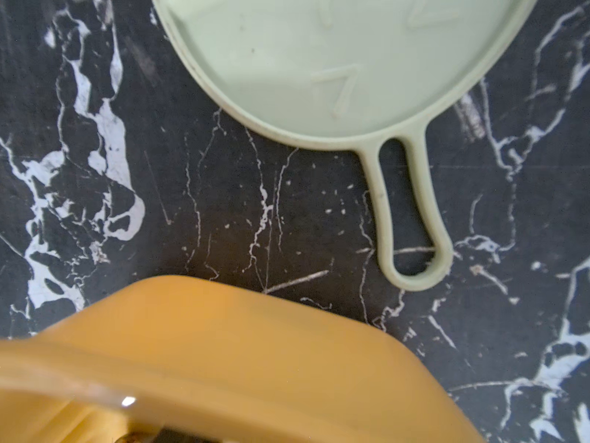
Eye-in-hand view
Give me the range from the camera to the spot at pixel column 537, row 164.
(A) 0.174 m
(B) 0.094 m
(B)
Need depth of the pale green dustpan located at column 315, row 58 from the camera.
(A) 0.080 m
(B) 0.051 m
(A)
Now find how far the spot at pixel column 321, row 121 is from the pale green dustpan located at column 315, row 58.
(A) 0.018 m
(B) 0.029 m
(A)
